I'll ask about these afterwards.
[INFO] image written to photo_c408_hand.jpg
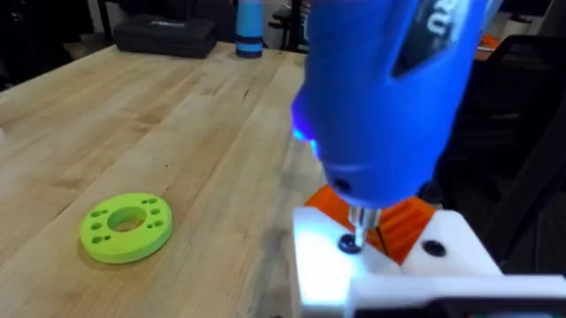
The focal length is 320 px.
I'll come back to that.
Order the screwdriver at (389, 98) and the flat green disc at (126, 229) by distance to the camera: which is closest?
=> screwdriver
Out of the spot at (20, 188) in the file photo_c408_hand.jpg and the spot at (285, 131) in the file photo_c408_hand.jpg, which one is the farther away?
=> spot at (285, 131) in the file photo_c408_hand.jpg
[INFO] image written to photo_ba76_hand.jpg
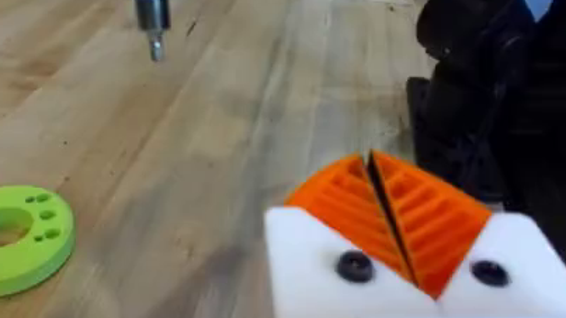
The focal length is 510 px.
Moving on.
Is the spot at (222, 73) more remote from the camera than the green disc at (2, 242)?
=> Yes.
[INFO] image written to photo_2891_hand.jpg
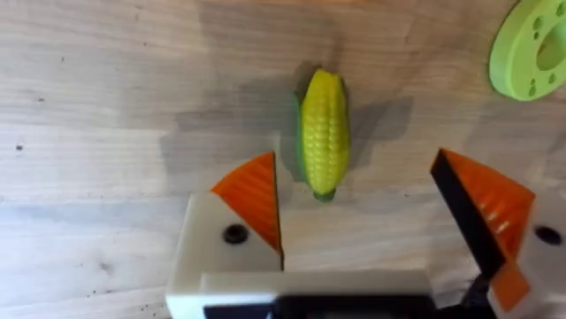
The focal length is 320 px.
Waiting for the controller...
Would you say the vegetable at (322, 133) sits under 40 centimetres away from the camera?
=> Yes.
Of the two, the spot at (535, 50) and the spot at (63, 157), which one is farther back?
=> spot at (535, 50)
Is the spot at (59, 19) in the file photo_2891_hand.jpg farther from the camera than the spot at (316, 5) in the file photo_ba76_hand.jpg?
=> No.
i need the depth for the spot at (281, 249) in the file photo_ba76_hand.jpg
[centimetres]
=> 12.6
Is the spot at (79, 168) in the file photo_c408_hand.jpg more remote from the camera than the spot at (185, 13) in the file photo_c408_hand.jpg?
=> No.
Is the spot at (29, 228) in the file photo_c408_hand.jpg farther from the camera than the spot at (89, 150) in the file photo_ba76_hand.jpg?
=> No.
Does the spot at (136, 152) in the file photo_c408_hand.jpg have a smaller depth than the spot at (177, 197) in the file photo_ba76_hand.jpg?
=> No.
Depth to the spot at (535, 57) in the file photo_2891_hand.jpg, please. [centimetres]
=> 24.4
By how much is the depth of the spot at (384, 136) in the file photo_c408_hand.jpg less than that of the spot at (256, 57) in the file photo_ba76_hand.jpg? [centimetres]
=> 53.6
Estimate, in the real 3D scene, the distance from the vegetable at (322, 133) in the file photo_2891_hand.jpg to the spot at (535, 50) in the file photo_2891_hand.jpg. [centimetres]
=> 18.0
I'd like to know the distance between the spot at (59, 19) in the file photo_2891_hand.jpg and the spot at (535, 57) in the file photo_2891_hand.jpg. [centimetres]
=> 31.4
